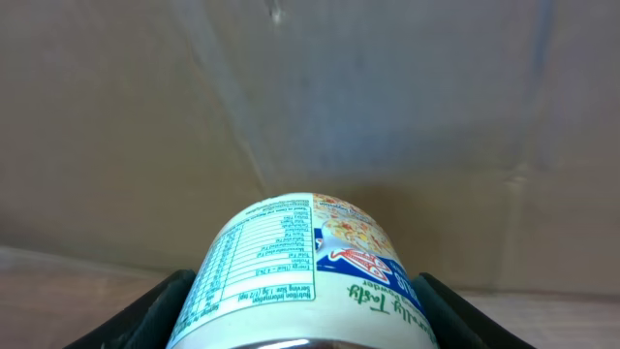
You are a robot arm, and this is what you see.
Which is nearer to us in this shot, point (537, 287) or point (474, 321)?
point (474, 321)
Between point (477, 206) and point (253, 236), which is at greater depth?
point (477, 206)
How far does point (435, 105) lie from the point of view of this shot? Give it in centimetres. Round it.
14
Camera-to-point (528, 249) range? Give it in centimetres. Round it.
20
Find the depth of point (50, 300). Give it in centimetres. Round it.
36
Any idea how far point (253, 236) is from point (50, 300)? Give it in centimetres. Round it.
41
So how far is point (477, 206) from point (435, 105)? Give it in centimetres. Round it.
8
